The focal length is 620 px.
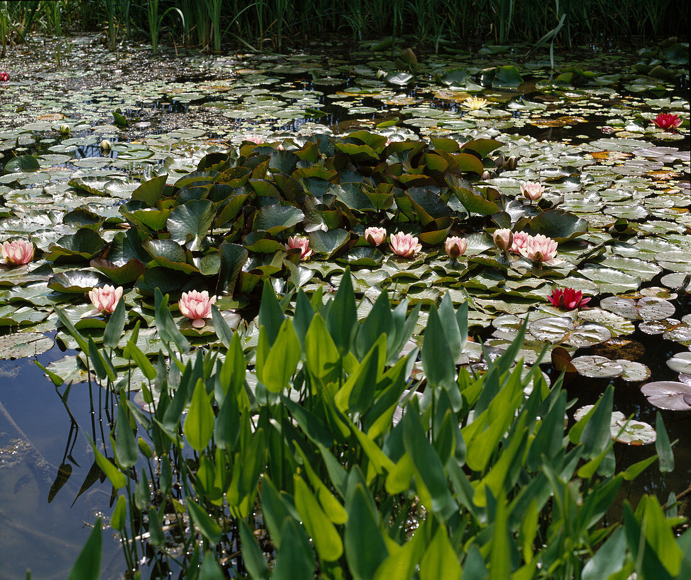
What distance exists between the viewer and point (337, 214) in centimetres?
227

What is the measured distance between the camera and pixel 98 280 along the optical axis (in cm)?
201

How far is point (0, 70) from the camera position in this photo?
213 inches

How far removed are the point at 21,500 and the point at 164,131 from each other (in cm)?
292

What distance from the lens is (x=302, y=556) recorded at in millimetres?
648

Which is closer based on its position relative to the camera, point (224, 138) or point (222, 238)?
point (222, 238)

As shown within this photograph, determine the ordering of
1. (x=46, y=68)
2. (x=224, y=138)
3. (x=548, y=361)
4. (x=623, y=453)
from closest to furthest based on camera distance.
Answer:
(x=623, y=453) → (x=548, y=361) → (x=224, y=138) → (x=46, y=68)

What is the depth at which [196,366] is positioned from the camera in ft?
3.44

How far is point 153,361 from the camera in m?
1.67

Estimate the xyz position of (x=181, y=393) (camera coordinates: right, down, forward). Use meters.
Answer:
(-0.27, 0.17, 1.01)

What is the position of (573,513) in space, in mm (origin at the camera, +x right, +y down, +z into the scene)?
(304, 298, 828)

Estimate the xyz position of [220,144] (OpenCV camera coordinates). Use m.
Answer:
(-0.70, -0.81, 3.46)

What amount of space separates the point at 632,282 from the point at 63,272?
186 cm

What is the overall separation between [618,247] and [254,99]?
3.02 meters

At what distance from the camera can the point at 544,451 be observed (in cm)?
95

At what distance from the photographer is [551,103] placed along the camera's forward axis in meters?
4.48

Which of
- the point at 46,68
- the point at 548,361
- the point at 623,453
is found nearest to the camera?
the point at 623,453

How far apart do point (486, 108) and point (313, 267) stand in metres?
2.76

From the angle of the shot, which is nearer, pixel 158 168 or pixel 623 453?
pixel 623 453

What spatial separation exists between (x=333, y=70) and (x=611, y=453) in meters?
4.99

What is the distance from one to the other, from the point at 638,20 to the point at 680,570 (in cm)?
720

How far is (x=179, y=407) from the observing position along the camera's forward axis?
1004 mm

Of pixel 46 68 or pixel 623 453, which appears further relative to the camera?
pixel 46 68
